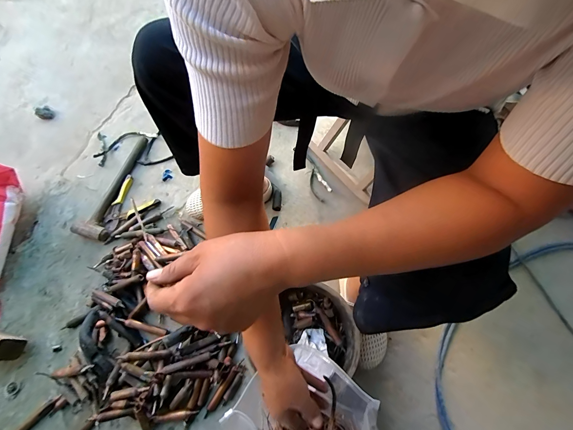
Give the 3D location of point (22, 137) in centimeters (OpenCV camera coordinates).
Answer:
(-95.7, -28.1, 101.1)

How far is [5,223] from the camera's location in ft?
2.477

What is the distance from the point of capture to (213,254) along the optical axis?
23.4cm

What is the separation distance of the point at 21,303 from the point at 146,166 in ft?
1.633

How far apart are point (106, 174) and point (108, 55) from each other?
2.137ft

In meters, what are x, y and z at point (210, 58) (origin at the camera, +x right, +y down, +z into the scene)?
(-0.059, -0.121, 0.217)

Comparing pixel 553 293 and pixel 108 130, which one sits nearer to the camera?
pixel 553 293

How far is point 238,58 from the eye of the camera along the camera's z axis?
0.710 feet

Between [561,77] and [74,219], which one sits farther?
[74,219]

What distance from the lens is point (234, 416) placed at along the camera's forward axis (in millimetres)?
621

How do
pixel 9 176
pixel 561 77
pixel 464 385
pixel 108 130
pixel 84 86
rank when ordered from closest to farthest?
pixel 561 77 → pixel 464 385 → pixel 9 176 → pixel 108 130 → pixel 84 86

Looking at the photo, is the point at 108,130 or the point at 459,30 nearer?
the point at 459,30

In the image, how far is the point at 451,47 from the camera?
0.211 metres

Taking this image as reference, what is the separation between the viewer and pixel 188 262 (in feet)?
0.817

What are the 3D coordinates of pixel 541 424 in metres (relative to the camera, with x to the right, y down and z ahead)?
(0.561, 0.460, 0.614)

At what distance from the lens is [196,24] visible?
0.192m

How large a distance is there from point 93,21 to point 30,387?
1441 mm

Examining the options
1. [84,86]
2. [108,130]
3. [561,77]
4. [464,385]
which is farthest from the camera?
[84,86]

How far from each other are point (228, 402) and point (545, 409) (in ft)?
2.330

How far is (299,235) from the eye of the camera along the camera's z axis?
0.227 metres

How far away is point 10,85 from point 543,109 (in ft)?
5.362

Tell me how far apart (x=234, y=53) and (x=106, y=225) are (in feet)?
2.595

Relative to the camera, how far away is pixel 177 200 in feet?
2.804
